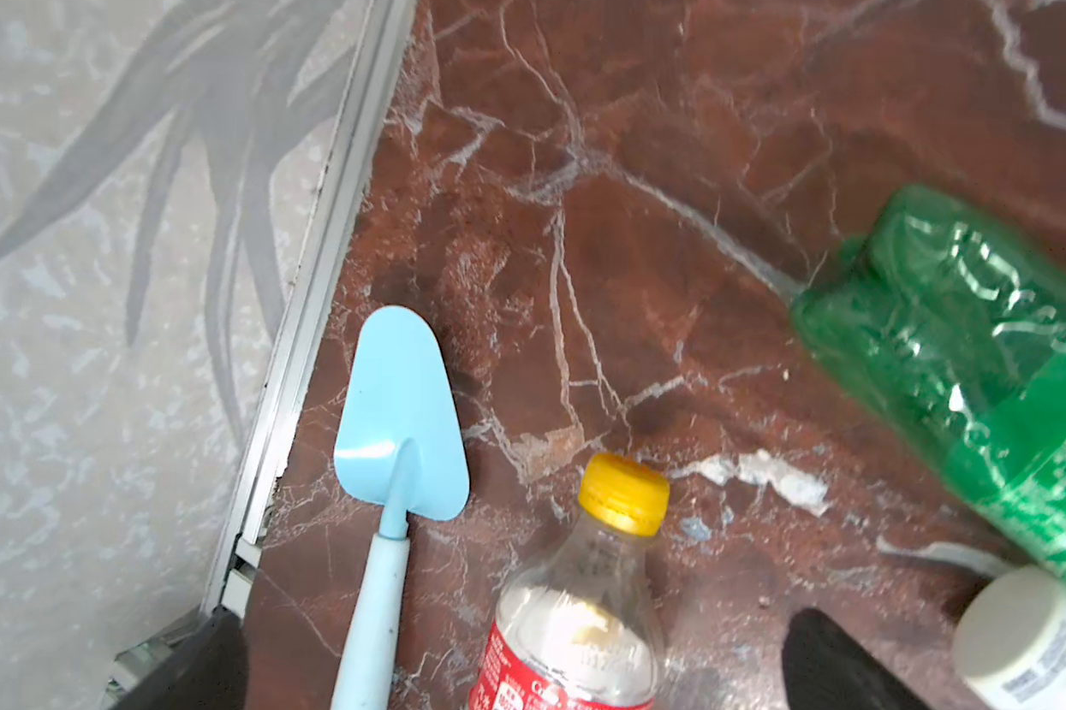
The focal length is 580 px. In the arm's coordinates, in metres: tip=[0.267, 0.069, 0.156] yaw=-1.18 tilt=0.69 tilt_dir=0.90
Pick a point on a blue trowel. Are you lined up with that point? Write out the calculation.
Blue trowel: pixel (400, 432)
Spot straight below the gripper: (628, 523)
Gap right in the picture ≈ -0.113 m
Gap up in the picture ≈ 0.024 m
Picture right, in the arm's axes = (cos(yaw), sin(yaw)) = (cos(-1.18), sin(-1.18)) = (0.381, -0.925)
Picture up, in the arm's axes = (-sin(yaw), cos(yaw)) = (0.925, 0.381)
Move = gap right × picture right + gap up × picture up = -0.113 × (0.381, -0.925) + 0.024 × (0.925, 0.381) = (-0.021, 0.114) m
New position = tip + move = (0.267, 0.069) + (-0.021, 0.114) = (0.246, 0.183) m
Length of the move = √((-0.021)² + 0.114²) = 0.116 m
Lined up (within 0.02 m)? 0.116 ≥ 0.02, so no
